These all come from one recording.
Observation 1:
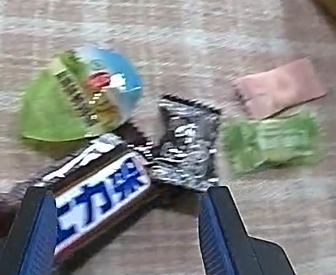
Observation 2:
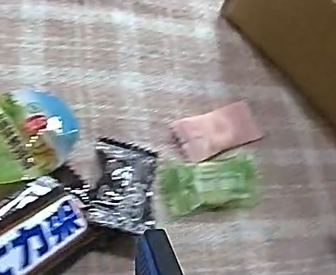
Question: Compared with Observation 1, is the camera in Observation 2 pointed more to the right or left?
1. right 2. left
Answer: 1

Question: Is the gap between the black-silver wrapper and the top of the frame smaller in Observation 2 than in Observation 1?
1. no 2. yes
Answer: 1

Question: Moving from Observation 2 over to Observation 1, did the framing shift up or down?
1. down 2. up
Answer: 1

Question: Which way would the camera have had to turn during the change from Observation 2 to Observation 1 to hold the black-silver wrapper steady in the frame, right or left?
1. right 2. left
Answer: 1

